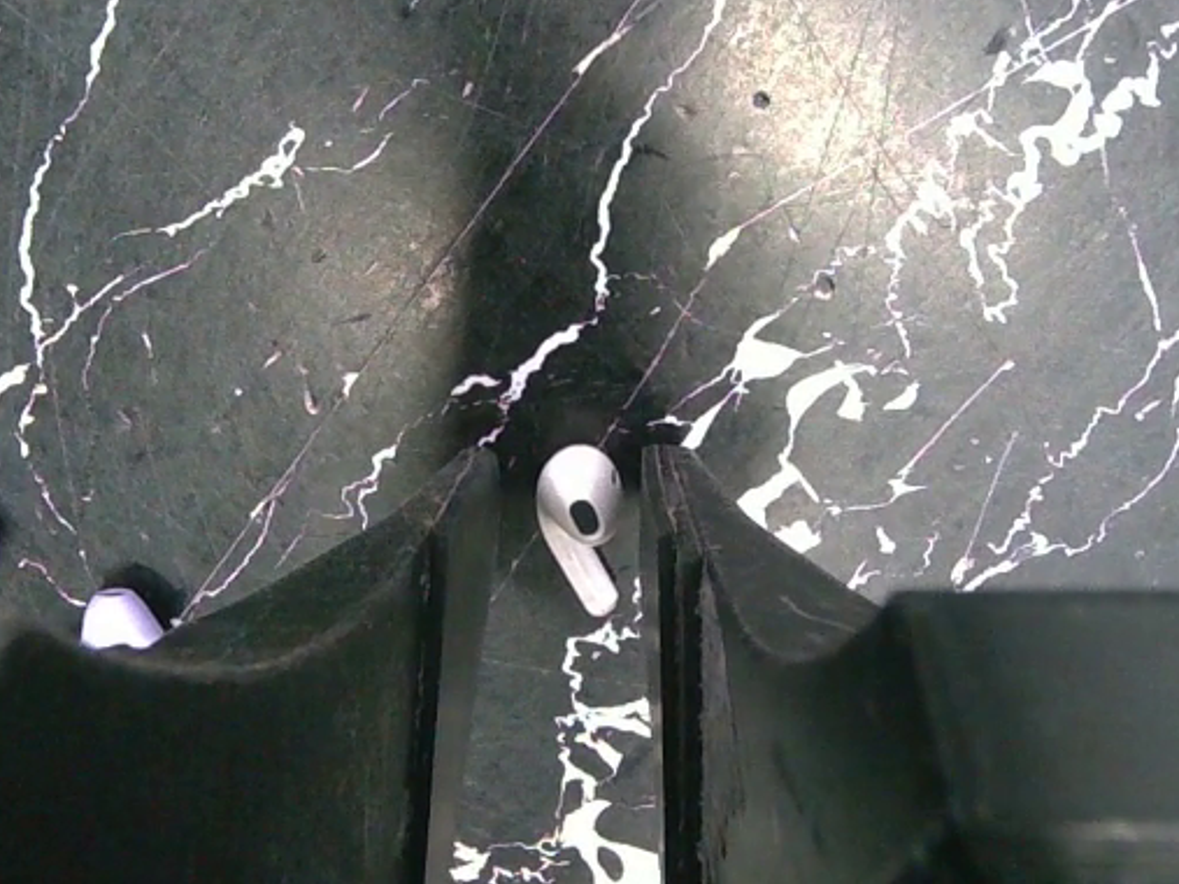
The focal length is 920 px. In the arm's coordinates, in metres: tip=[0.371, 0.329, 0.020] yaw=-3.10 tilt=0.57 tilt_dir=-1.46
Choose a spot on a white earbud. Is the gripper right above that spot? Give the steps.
White earbud: pixel (580, 517)
Going straight down, the gripper lands at: (568, 460)
Offset right in the picture: about 0.002 m
Offset up in the picture: about -0.007 m
Picture right, in the arm's axes = (cos(yaw), sin(yaw)) = (cos(-3.10), sin(-3.10)) = (-0.999, -0.042)
Picture up, in the arm's axes = (-sin(yaw), cos(yaw)) = (0.042, -0.999)
Move = offset right * picture right + offset up * picture up = 0.002 * (-0.999, -0.042) + (-0.007) * (0.042, -0.999) = (-0.002, 0.007) m
Target = tip + move = (0.371, 0.329) + (-0.002, 0.007) = (0.369, 0.336) m
Length of the move = sqrt((-0.002)^2 + 0.007^2) = 0.007 m
Lined up (within 0.02 m)? 0.007 < 0.02, so yes
